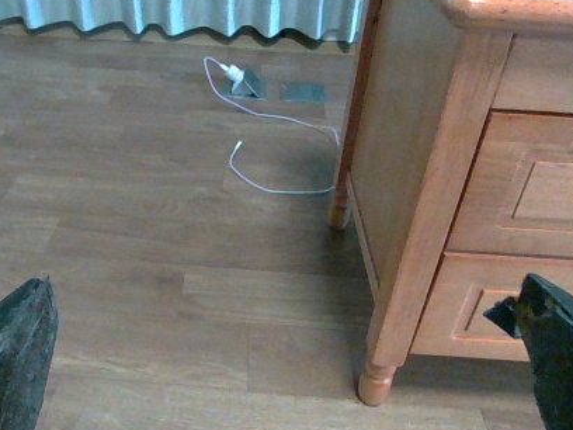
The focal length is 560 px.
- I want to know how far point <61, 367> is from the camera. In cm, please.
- 71.6 cm
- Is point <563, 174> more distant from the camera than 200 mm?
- Yes
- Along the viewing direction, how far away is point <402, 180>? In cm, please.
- 58.8 cm
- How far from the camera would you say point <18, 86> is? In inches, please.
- 54.0 in
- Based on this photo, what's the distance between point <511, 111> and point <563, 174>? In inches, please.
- 3.2 in
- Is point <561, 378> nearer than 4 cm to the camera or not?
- No
